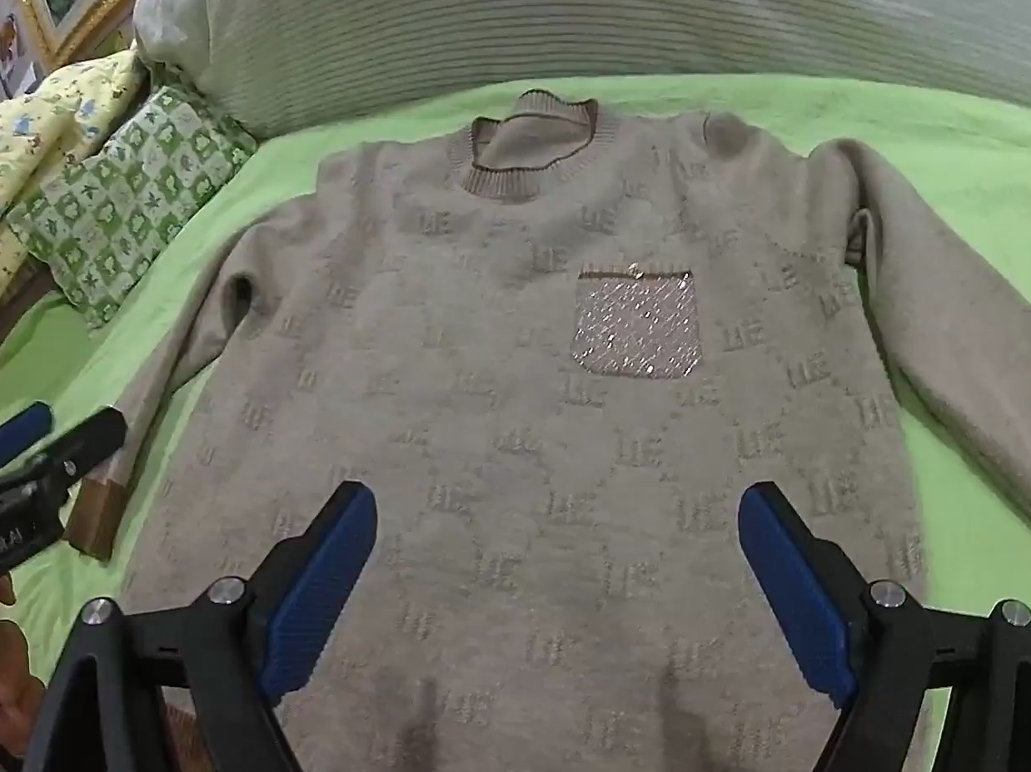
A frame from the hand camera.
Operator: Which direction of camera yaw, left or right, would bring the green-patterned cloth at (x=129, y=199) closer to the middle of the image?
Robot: left
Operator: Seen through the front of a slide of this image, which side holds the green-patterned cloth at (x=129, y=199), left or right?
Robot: left
